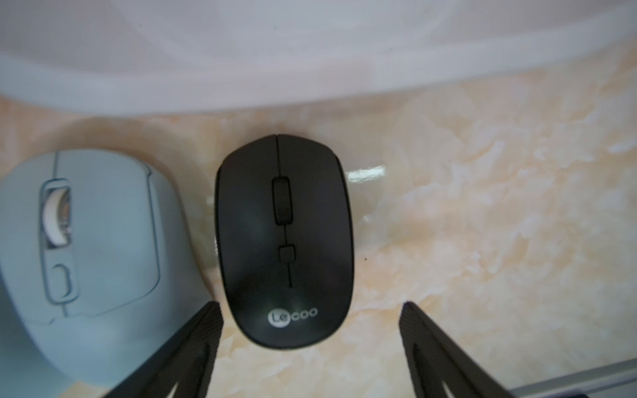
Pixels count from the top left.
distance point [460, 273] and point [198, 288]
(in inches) 5.9
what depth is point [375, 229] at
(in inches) 4.7
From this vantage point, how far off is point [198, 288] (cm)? 10.7
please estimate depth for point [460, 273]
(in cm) 13.7
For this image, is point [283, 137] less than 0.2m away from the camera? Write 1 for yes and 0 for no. 1
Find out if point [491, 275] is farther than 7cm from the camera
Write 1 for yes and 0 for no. 1
